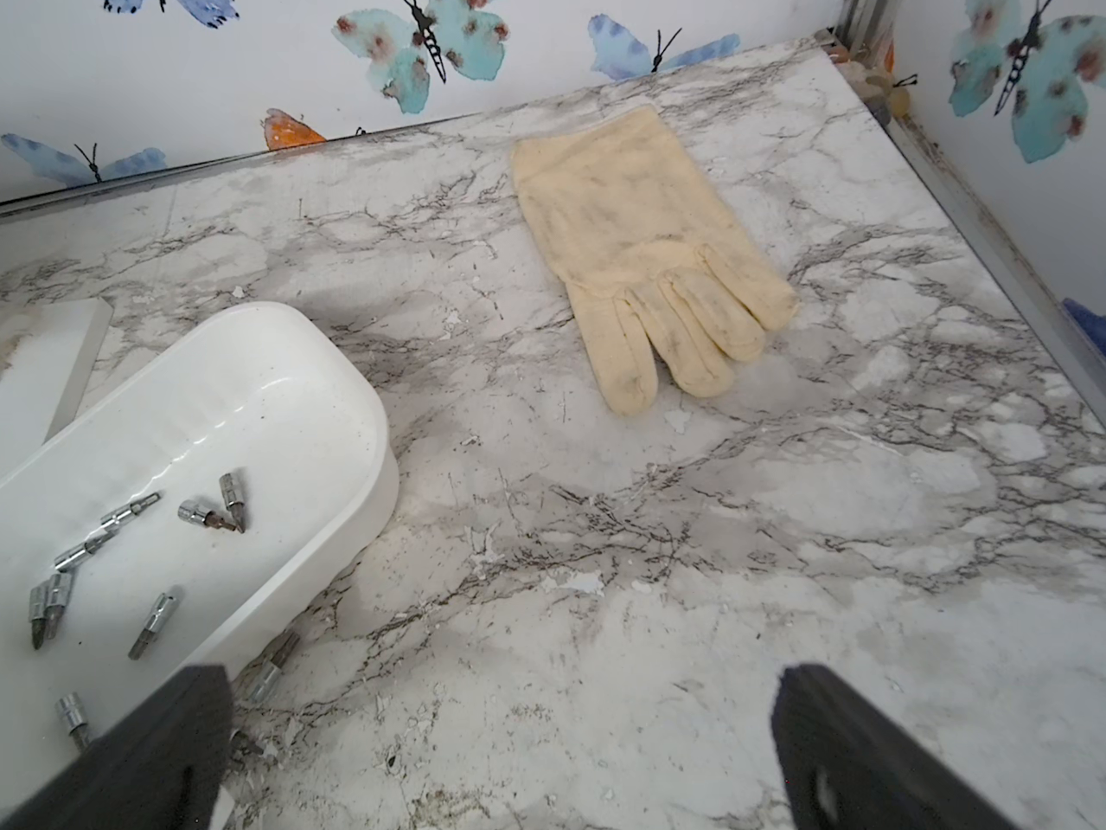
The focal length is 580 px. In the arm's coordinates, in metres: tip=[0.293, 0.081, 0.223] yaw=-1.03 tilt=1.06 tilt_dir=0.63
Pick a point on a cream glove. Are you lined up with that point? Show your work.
Cream glove: at (648, 248)
Going straight down, the gripper lands at: (559, 763)
Offset right in the picture: about 0.078 m
Offset up in the picture: about 0.278 m
Picture right, in the arm's axes = (cos(yaw), sin(yaw)) = (cos(-1.03), sin(-1.03)) = (0.515, -0.857)
Picture up, in the arm's axes = (-sin(yaw), cos(yaw)) = (0.857, 0.515)
Move = offset right * picture right + offset up * picture up = 0.078 * (0.515, -0.857) + 0.278 * (0.857, 0.515) = (0.278, 0.076) m
New position = tip + move = (0.293, 0.081) + (0.278, 0.076) = (0.571, 0.157) m
Length of the move = sqrt(0.278^2 + 0.076^2) = 0.288 m
Lined up (within 0.02 m)? 0.288 >= 0.02, so no
